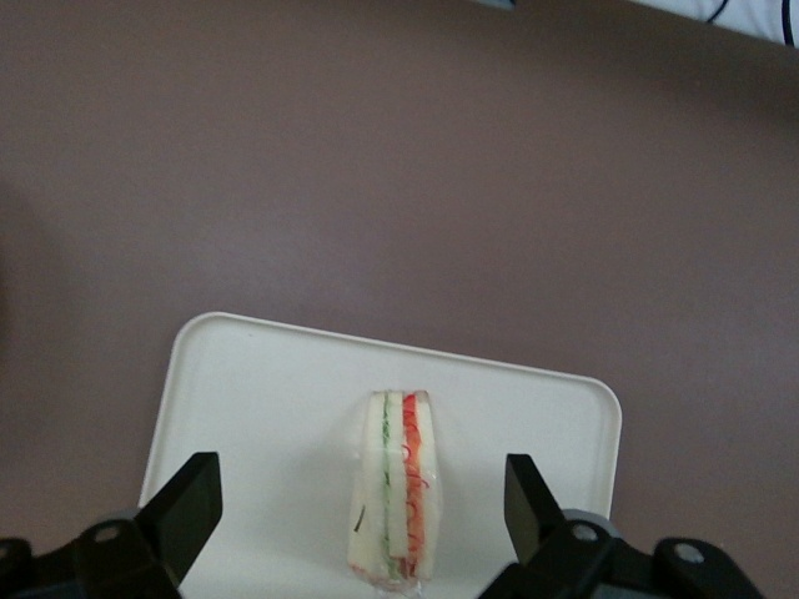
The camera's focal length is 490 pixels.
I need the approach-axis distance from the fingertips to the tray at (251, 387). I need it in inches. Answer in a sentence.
The along-axis distance from the fingertips to the tray at (251, 387) works out to 9.0in.

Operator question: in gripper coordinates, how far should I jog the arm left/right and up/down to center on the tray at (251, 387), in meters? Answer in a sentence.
The in-plane displacement from the gripper axis to the tray at (251, 387) amounts to 0.111m to the left and 0.053m down.

